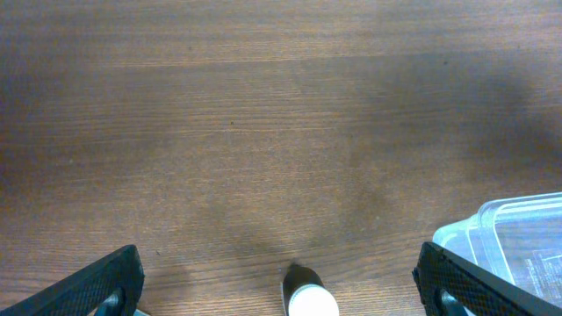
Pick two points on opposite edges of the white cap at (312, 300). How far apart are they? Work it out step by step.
Real size: about 2.8 cm
Opposite edges: (290, 300), (335, 300)
Size in pixels = 335 - 290 = 45 px
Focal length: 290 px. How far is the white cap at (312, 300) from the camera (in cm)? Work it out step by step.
Depth = focal length * real size / size in pixels = 290 * 2.8 / 45 = 18.0 cm
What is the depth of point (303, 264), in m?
0.288
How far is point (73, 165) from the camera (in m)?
0.322
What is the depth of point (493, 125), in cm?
35.2
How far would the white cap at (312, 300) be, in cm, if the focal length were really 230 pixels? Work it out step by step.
Depth = focal length * real size / size in pixels = 230 * 2.8 / 45 = 14.3 cm
